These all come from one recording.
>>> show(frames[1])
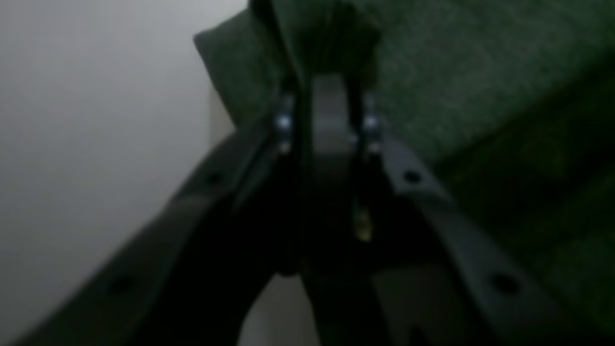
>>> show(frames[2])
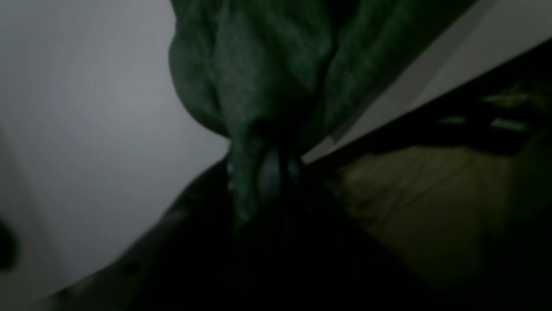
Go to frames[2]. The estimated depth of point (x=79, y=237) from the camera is eleven inches.
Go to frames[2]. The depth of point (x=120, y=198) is ten inches.
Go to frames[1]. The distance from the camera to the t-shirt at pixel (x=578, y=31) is five inches.
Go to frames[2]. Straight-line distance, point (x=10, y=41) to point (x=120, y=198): six inches.
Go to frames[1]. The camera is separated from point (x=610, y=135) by five inches.
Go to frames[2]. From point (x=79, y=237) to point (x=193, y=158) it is six inches.
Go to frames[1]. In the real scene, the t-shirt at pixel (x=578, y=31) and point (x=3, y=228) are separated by ten inches, point to point.
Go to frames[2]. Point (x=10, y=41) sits nine inches from the camera.
